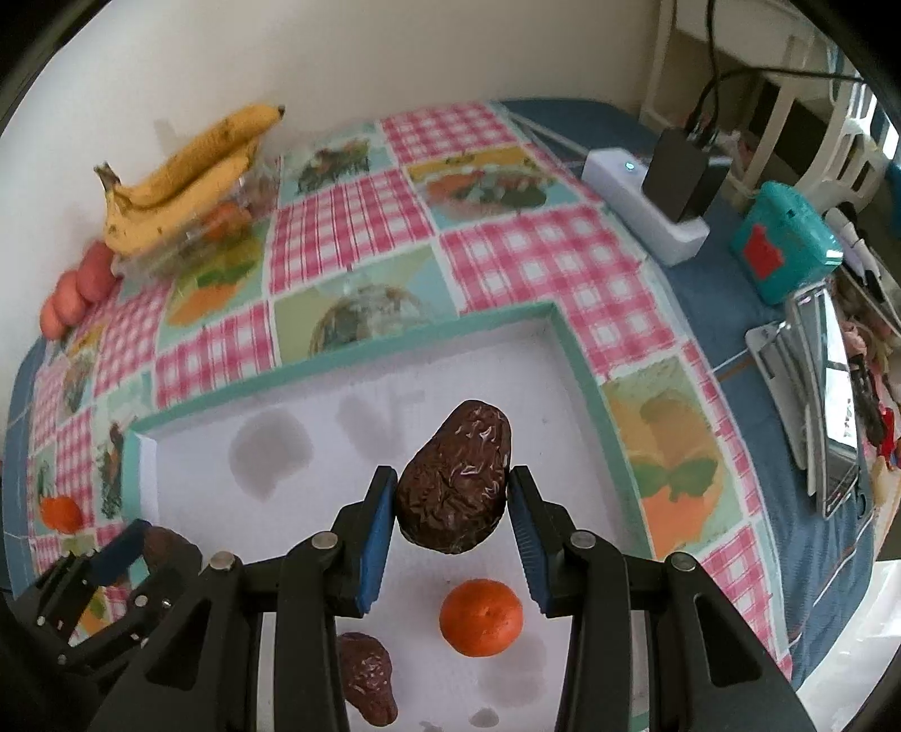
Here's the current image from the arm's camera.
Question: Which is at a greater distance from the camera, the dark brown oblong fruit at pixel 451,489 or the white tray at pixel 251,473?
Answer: white tray

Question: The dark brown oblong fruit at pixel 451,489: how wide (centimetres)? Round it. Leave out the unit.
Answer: 3

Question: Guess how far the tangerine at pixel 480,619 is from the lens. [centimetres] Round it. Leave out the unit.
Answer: 11

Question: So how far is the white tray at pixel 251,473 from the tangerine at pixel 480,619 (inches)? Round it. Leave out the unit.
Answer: 6

